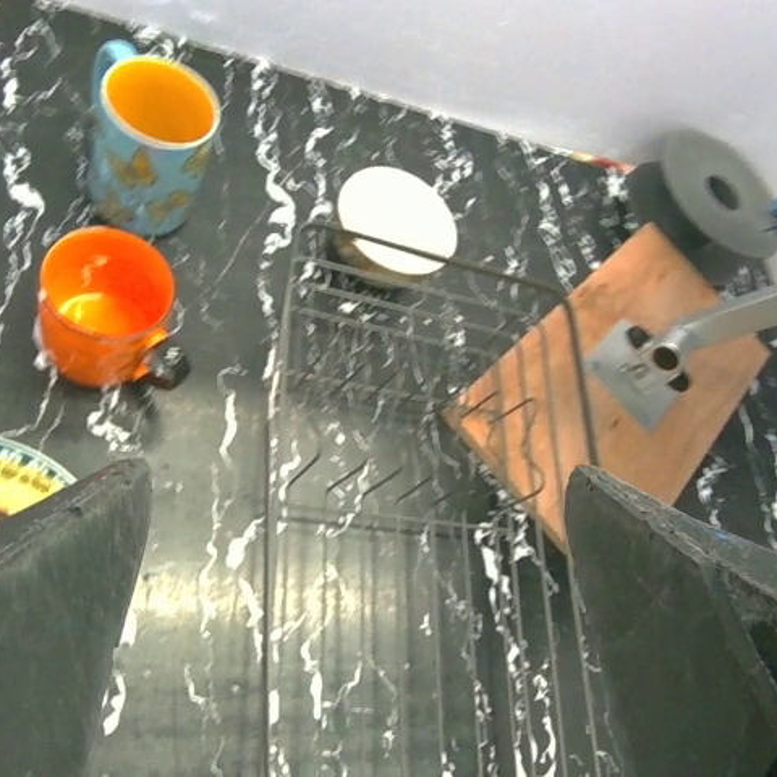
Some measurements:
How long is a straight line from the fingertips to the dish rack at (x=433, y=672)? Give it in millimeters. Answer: 435mm
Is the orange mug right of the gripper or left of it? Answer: left
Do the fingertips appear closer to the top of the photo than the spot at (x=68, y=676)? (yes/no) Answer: yes
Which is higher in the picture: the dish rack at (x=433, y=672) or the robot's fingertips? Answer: the robot's fingertips
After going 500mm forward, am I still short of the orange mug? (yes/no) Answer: no
